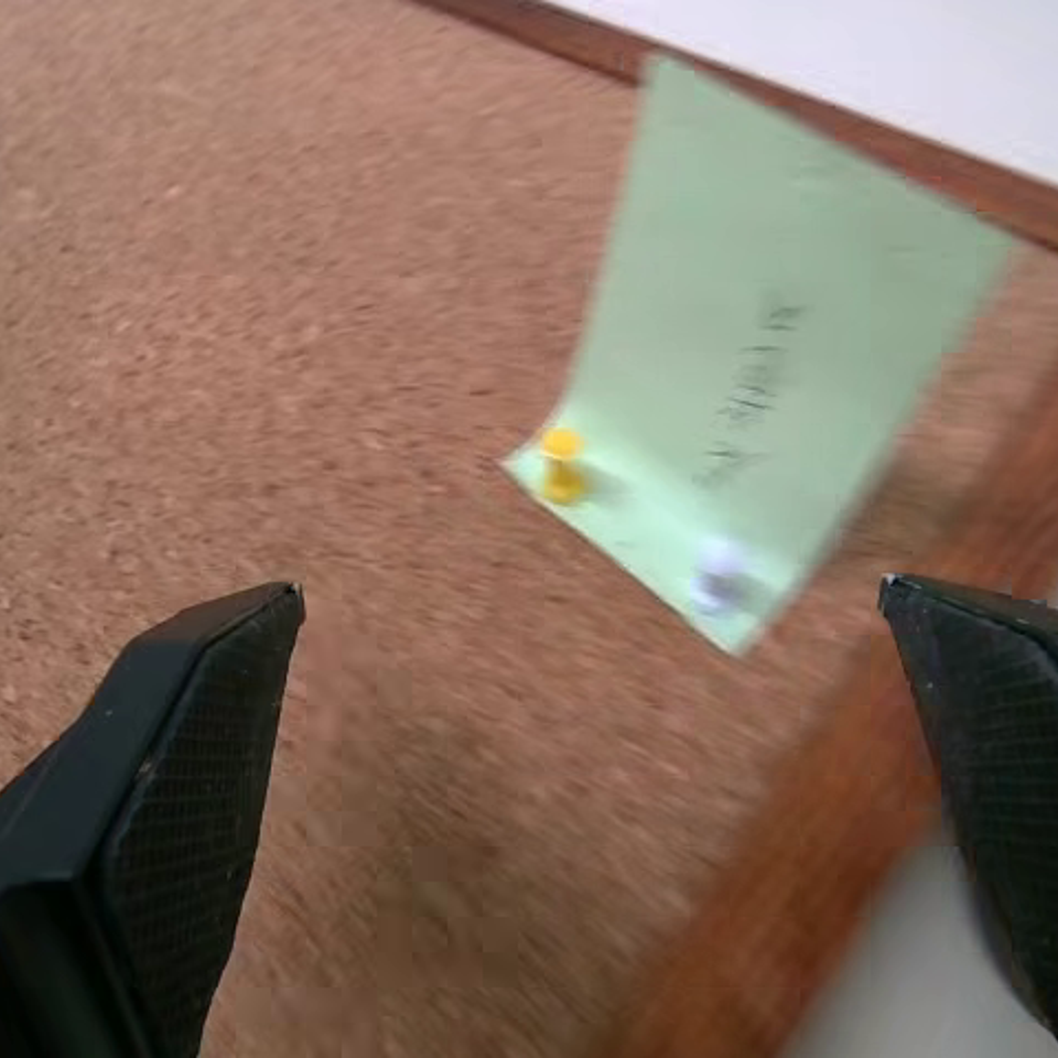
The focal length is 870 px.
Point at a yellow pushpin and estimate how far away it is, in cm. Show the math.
Location: (565, 486)
Edge pixels: (563, 428), (563, 503)
Span in the image = 503 − 428 = 75 px
Physical span ≈ 1.3 cm
Distance = focal length × physical span ÷ span in the image = 870 × 1.3 ÷ 75 = 15.1 cm
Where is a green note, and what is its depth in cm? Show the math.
Location: (785, 287)
Edge pixels: (617, 561), (837, 146)
Span in the image = √((837 − 617)² + (561 − 146)²) = 470 px
Physical span ≈ 6.8 cm
Distance = focal length × physical span ÷ span in the image = 870 × 6.8 ÷ 470 = 12.6 cm
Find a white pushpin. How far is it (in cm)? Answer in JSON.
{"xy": [721, 571], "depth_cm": 14.0}
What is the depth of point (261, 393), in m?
0.165
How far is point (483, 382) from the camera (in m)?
0.165
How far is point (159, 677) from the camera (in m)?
0.073
